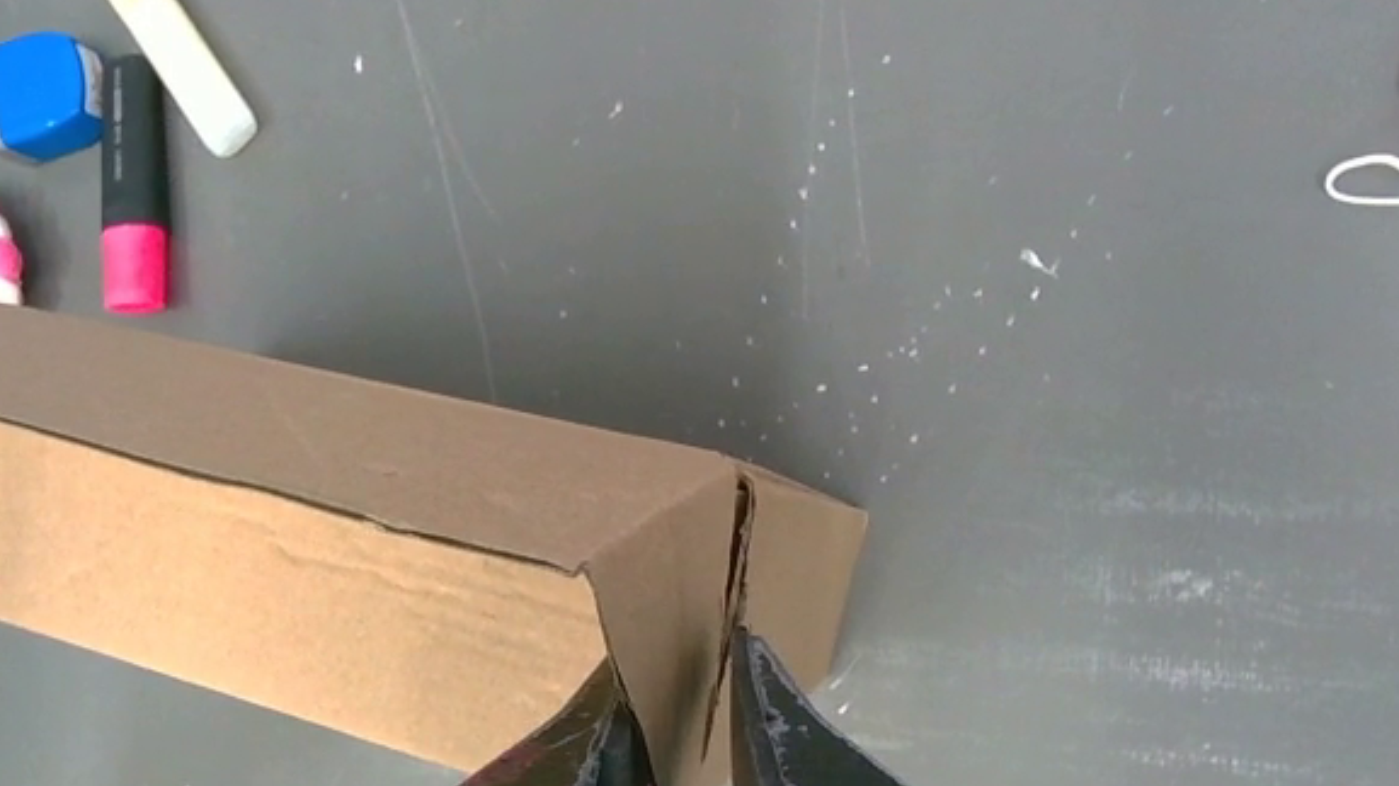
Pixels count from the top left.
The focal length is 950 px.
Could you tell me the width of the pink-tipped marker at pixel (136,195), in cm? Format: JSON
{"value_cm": 2.5}

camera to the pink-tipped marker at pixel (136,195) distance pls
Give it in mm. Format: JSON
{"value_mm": 386}

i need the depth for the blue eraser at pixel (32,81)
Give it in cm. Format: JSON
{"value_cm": 39.1}

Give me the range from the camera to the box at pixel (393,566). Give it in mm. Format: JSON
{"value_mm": 157}

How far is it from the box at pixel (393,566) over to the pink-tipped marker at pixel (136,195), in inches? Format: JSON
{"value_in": 12.8}

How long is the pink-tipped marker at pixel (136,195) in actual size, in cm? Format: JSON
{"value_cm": 10.7}

